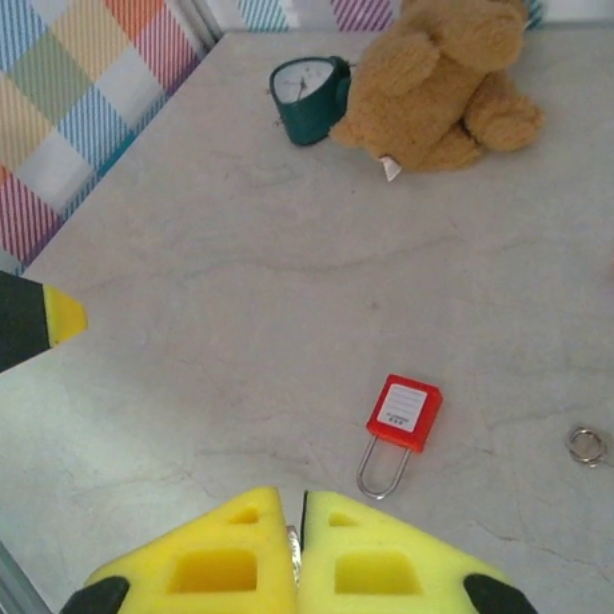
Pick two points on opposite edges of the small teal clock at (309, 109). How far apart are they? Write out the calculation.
Real span ≈ 10.0 cm
Edges: (309, 56), (309, 146)
Span in pixels = 146 − 56 = 90 px
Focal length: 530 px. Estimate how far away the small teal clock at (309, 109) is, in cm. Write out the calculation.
Depth = focal length × real span / span in pixels = 530 × 10.0 / 90 = 58.9 cm
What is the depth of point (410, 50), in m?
0.402
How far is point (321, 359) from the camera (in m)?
0.439
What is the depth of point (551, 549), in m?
0.306
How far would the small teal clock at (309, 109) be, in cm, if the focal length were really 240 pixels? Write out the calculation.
Depth = focal length × real span / span in pixels = 240 × 10.0 / 90 = 26.7 cm
